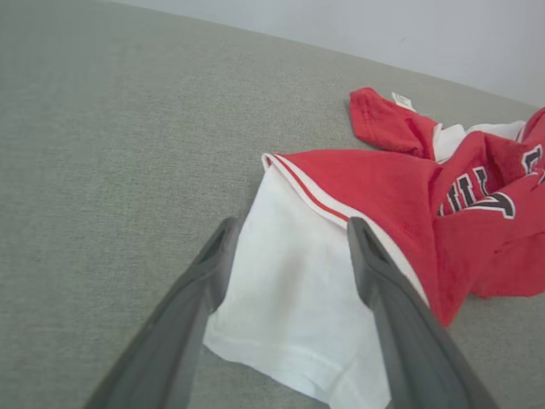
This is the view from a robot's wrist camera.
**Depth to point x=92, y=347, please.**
The camera is 0.14 metres from point x=92, y=347.

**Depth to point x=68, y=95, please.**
The camera is 0.22 metres from point x=68, y=95.

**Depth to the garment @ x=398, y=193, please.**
The camera is 0.16 metres from the garment @ x=398, y=193.

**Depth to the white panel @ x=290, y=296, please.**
The camera is 0.15 metres from the white panel @ x=290, y=296.

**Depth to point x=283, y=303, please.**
The camera is 0.15 metres from point x=283, y=303.

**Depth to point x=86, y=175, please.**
The camera is 0.18 metres from point x=86, y=175.

